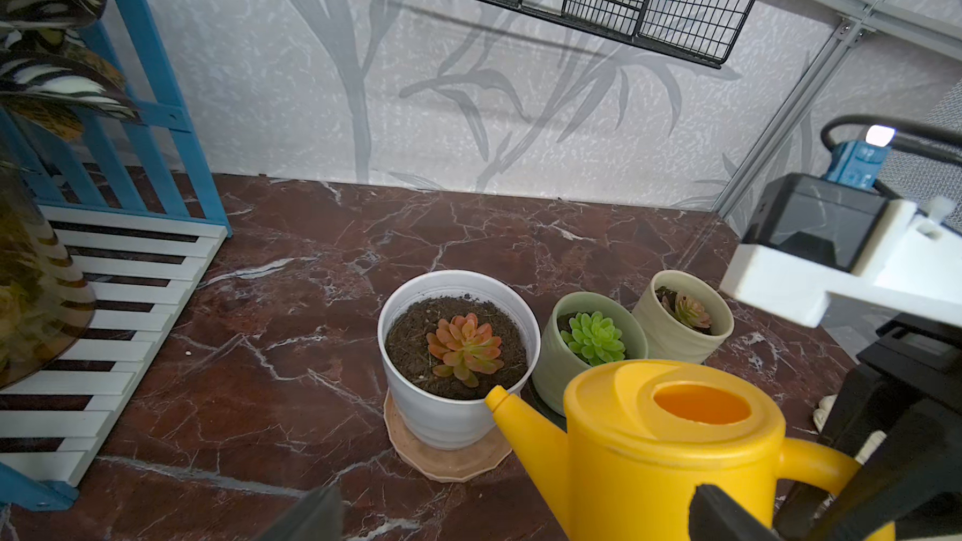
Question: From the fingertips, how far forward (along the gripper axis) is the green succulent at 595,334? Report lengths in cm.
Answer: 24.6

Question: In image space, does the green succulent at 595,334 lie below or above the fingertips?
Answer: above

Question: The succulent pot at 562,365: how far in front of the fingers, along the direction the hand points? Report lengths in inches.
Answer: 8.7

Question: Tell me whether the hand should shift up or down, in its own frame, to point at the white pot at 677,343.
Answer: down

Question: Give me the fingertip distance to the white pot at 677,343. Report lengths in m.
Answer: 0.362

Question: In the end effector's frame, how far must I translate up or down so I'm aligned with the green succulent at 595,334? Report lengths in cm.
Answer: 10.4 down

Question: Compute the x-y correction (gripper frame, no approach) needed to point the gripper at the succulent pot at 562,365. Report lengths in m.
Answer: 0.049 to the right, 0.121 down

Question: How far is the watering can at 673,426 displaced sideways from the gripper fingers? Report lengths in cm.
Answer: 6.6 to the right

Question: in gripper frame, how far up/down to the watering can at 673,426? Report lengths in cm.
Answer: 2.1 down

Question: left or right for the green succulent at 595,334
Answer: right

